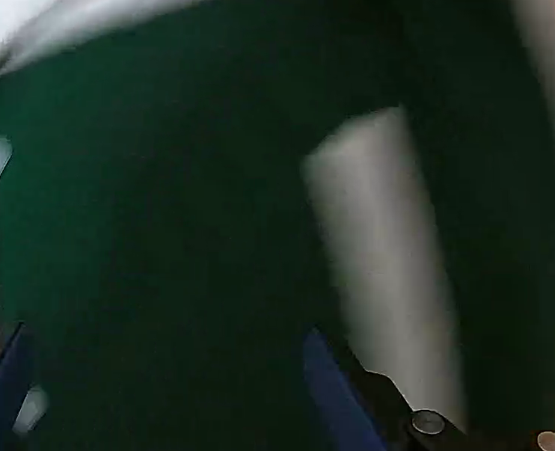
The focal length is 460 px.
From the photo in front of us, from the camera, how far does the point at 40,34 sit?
0.606ft

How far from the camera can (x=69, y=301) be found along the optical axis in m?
0.20

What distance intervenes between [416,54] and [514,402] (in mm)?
138

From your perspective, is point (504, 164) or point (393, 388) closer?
point (393, 388)

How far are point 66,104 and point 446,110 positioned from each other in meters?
0.16

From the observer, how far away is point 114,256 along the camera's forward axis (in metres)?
0.19

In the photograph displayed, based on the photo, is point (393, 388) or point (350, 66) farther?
point (350, 66)

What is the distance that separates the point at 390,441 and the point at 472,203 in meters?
0.11

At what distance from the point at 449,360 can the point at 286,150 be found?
10.2 cm

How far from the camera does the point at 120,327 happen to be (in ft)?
0.63

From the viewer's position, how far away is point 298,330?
0.17 metres

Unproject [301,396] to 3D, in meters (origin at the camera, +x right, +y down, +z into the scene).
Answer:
(0.012, 0.068, 0.176)

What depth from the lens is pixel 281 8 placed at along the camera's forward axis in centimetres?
16.6

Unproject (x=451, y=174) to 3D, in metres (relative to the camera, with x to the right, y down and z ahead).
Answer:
(0.065, -0.018, 0.160)

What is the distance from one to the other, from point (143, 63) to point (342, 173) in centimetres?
9.3

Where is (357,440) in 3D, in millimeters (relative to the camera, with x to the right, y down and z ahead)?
(17, 42, 83)

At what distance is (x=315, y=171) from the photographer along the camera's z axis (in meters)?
0.17

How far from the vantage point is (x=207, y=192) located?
0.587ft

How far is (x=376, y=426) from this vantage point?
0.08 m

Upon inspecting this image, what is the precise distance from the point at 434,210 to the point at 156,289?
11.5 centimetres
